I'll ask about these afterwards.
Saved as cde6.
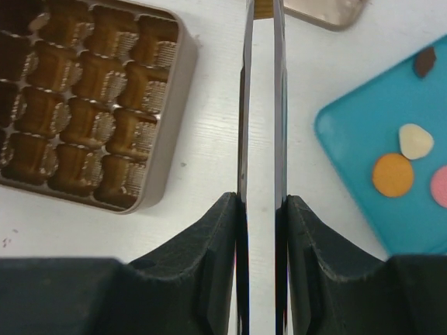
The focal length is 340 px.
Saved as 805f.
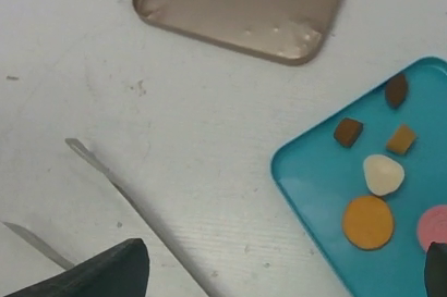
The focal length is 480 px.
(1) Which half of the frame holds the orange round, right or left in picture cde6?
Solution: Right.
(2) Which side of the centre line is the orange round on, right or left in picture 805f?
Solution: Right.
